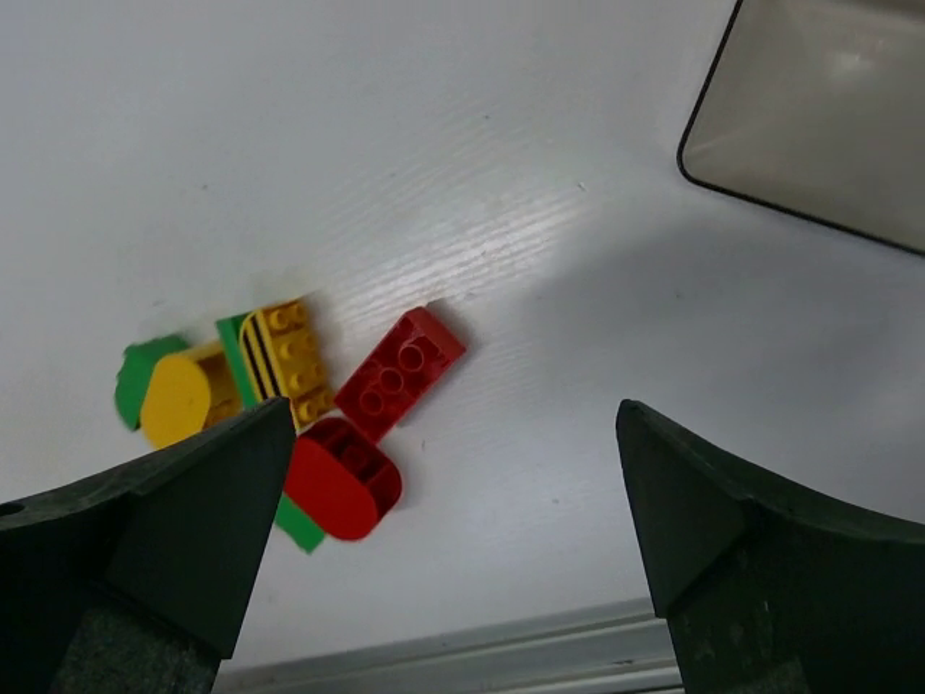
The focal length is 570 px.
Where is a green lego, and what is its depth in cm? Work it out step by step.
Position in the image: (139, 357)
Edges: (117, 411), (163, 338)
Size in pixels = sqrt((163 - 117)**2 + (411 - 338)**2) = 86 px
Actual size ~ 4.8 cm
Distance = focal length * actual size / size in pixels = 570 * 4.8 / 86 = 31.8 cm
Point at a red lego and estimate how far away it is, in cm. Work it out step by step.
Position in the image: (419, 347)
Edges: (373, 350), (421, 396)
Size in pixels = sqrt((421 - 373)**2 + (396 - 350)**2) = 66 px
Actual size ~ 3.1 cm
Distance = focal length * actual size / size in pixels = 570 * 3.1 / 66 = 26.8 cm
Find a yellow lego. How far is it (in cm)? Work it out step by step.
Position in the image: (278, 339)
Edges: (266, 308), (305, 425)
Size in pixels = sqrt((305 - 266)**2 + (425 - 308)**2) = 123 px
Actual size ~ 6.0 cm
Distance = focal length * actual size / size in pixels = 570 * 6.0 / 123 = 27.8 cm
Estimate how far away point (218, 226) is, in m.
0.302
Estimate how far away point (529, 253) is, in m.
0.255
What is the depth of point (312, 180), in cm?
27.9
